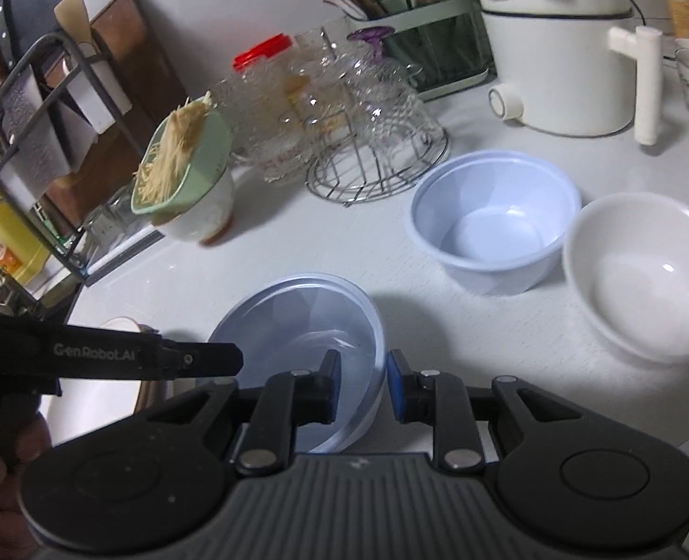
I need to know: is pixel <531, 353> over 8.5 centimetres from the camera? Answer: yep
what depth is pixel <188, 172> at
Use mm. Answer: 306 millimetres
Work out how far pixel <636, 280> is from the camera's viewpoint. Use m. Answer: 0.171 metres
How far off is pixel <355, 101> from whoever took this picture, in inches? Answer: 10.9 inches
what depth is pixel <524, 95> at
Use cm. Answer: 28.3 centimetres
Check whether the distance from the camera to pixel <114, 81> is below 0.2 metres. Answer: nope
